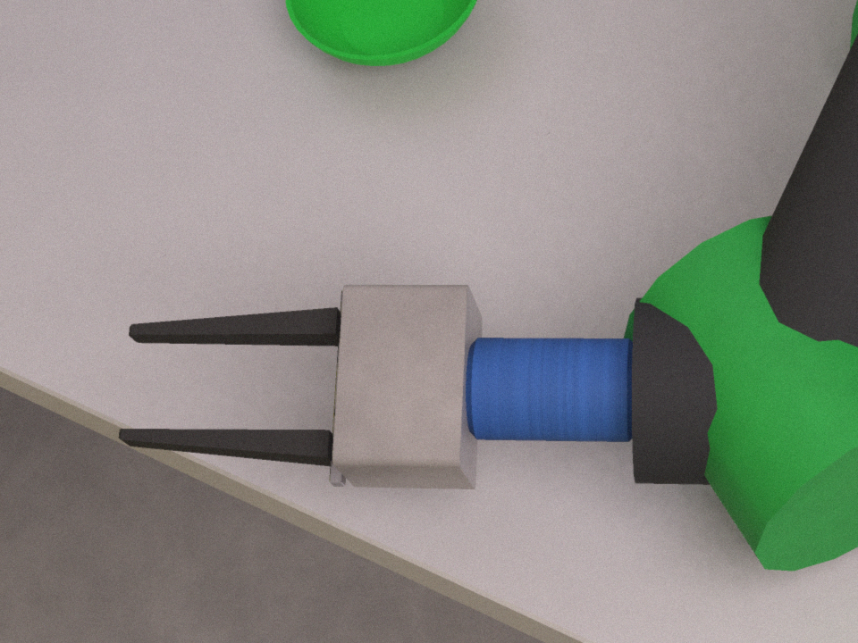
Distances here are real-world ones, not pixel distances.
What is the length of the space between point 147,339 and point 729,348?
27.9 centimetres

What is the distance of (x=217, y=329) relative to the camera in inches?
32.98

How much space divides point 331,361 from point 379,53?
0.204 m

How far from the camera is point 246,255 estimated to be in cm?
97.6

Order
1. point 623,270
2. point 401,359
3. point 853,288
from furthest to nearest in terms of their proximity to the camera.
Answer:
point 623,270
point 401,359
point 853,288

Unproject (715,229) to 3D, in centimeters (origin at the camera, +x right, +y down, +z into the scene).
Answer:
(15.1, -4.8, 93.9)

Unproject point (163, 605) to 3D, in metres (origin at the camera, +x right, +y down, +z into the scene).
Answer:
(-0.245, 0.262, 1.642)

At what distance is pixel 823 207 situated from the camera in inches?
29.33

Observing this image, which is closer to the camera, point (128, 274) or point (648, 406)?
point (648, 406)

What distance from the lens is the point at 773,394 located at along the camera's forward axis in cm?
74.4

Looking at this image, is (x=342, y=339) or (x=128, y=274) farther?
(x=128, y=274)

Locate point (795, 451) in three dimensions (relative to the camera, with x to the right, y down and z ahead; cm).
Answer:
(15.1, 5.4, 73.2)

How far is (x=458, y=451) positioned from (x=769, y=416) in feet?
0.448

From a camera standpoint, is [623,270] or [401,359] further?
[623,270]

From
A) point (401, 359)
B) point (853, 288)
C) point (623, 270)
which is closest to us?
point (853, 288)

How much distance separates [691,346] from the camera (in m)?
0.769

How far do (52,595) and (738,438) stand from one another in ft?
3.455

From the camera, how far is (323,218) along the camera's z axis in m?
0.982

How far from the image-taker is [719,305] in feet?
2.523

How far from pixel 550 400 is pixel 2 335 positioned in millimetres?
341

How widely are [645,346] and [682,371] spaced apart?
2.0 centimetres

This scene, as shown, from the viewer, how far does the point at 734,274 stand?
771 mm

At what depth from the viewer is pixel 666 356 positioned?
0.769m
